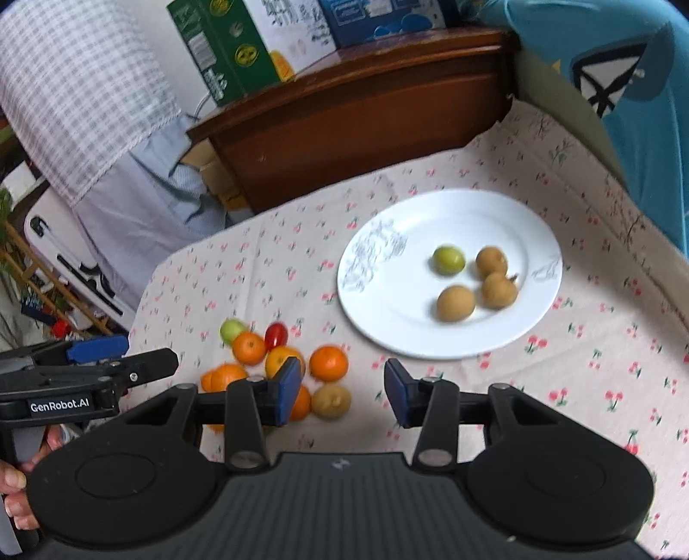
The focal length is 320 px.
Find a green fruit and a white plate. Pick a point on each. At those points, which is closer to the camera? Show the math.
Green fruit: pixel (448, 259), depth ≈ 25.8 cm
White plate: pixel (388, 286), depth ≈ 28.6 cm
Comparison: 25.8 < 28.6
Closer to the camera: green fruit
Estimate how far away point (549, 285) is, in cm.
21.4
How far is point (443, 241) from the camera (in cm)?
29.9
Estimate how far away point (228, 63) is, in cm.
33.4
